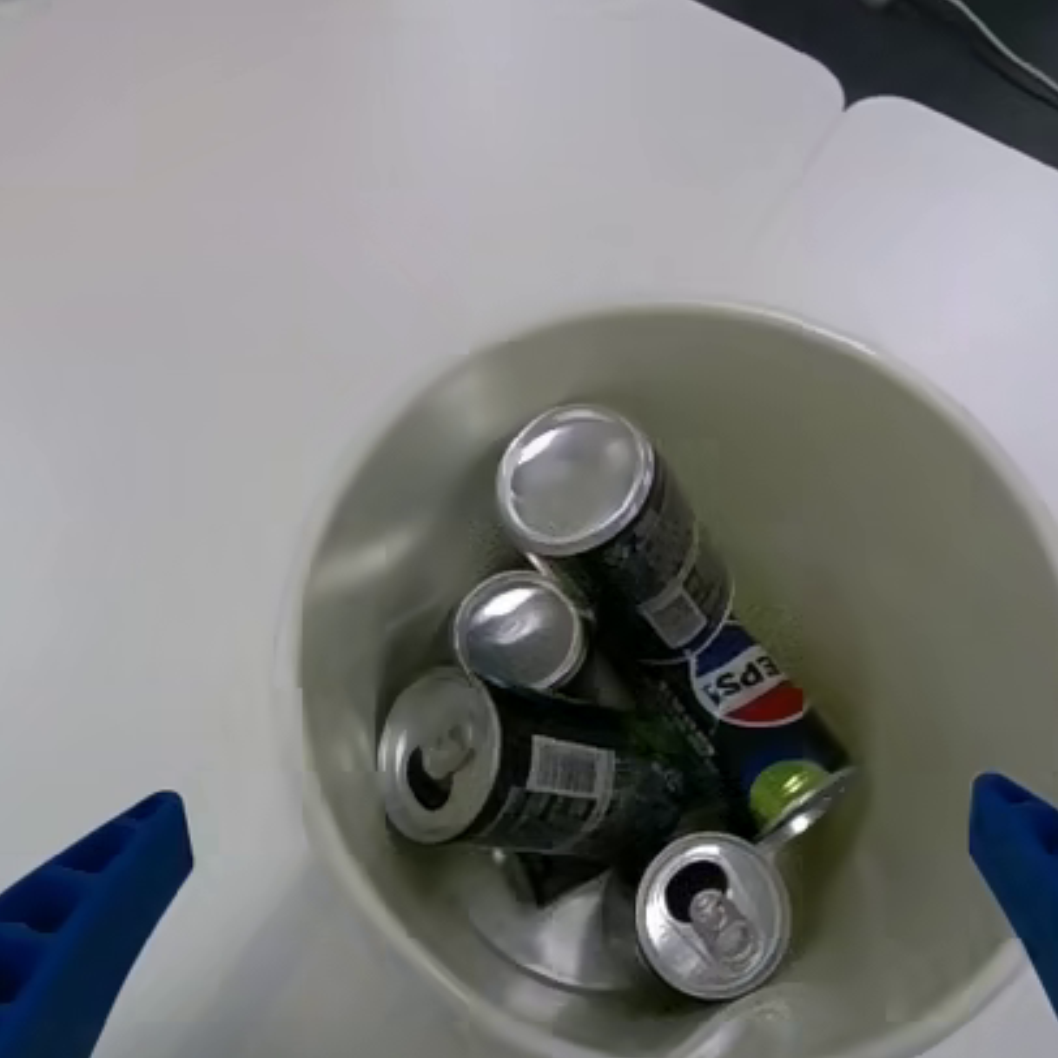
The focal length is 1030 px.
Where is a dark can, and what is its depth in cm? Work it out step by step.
Location: (592, 496)
Edge pixels: (568, 576), (674, 480)
Size in the image = √((674 − 568)² + (576 − 480)²) = 143 px
Actual size ≈ 4.6 cm
Depth = focal length × actual size / size in the image = 1030 × 4.6 / 143 = 33.1 cm
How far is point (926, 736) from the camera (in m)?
0.341
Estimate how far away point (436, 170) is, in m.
0.638
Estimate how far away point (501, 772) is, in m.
0.287
